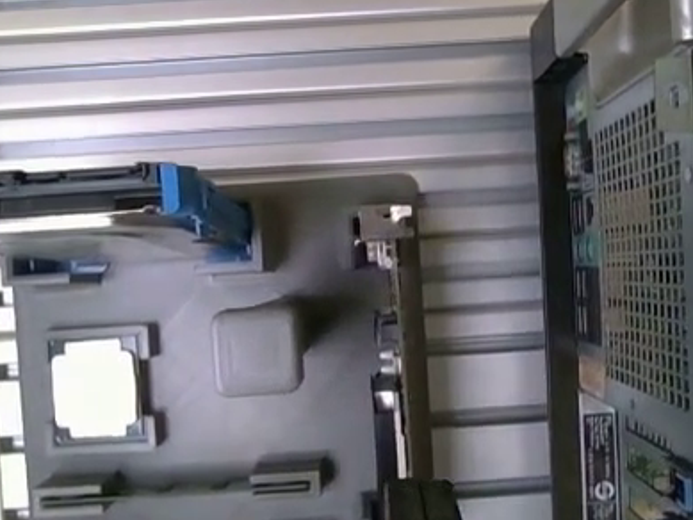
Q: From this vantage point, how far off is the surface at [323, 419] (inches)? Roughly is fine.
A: 15 inches.
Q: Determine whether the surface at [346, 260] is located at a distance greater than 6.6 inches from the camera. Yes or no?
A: Yes.
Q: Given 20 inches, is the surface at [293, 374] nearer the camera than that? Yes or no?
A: Yes.
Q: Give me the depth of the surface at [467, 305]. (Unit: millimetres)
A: 377 millimetres.
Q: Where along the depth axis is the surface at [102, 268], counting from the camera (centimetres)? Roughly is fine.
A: 37 centimetres.
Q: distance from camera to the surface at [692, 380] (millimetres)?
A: 228 millimetres.
